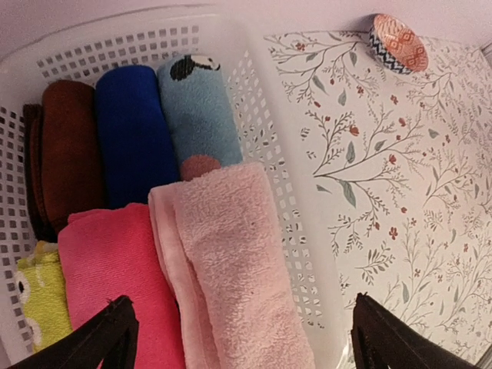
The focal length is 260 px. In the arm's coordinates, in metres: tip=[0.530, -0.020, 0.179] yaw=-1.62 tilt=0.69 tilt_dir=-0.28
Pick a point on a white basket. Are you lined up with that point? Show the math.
White basket: pixel (79, 53)
Spot straight below the gripper: (229, 292)
Gap right in the image ≈ -0.142 m
Gap up in the image ≈ 0.189 m
Image right, in the arm's axes = (cos(yaw), sin(yaw)) = (cos(-1.62), sin(-1.62)) = (-0.049, -0.999)
Image up, in the arm's axes = (-sin(yaw), cos(yaw)) = (0.999, -0.049)
Move = gap right · image right + gap up · image up = -0.142 · (-0.049, -0.999) + 0.189 · (0.999, -0.049) = (0.196, 0.133) m
New position = tip + move = (0.530, -0.020) + (0.196, 0.133) = (0.726, 0.113) m
Length of the move = √(0.196² + 0.133²) = 0.237 m
Lined up (within 0.02 m)? 0.237 ≥ 0.02, so no
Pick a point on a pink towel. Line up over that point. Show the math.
Pink towel: pixel (216, 227)
Spot straight below the gripper: (229, 292)
Gap right in the image ≈ -0.008 m
Gap up in the image ≈ 0.037 m
Image right, in the arm's axes = (cos(yaw), sin(yaw)) = (cos(-1.62), sin(-1.62)) = (-0.049, -0.999)
Image up, in the arm's axes = (-sin(yaw), cos(yaw)) = (0.999, -0.049)
Move = gap right · image right + gap up · image up = -0.008 · (-0.049, -0.999) + 0.037 · (0.999, -0.049) = (0.037, 0.006) m
New position = tip + move = (0.530, -0.020) + (0.037, 0.006) = (0.567, -0.014) m
Length of the move = √(0.037² + 0.006²) = 0.037 m
Lined up before moving (within 0.02 m)? 0.037 ≥ 0.02, so no
